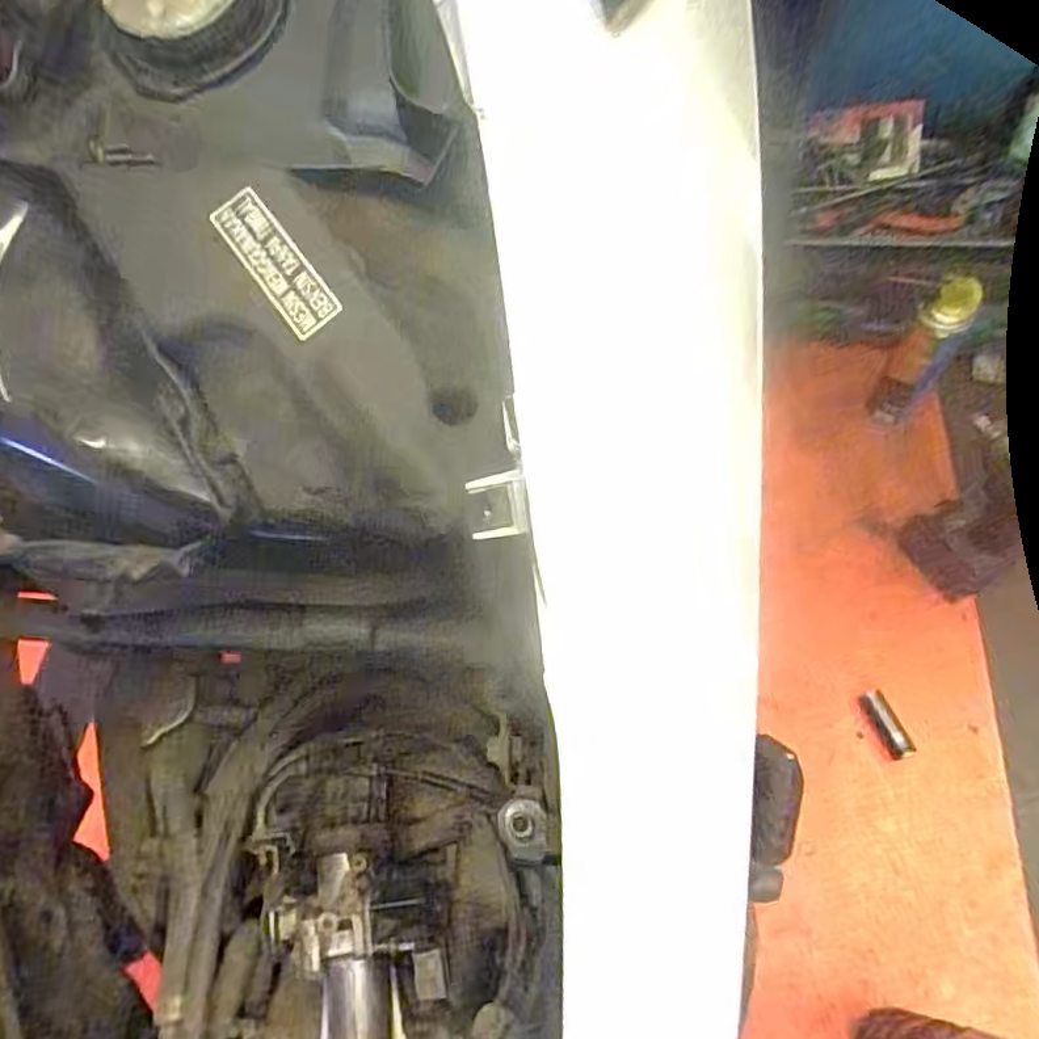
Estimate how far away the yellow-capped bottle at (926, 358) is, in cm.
96.7
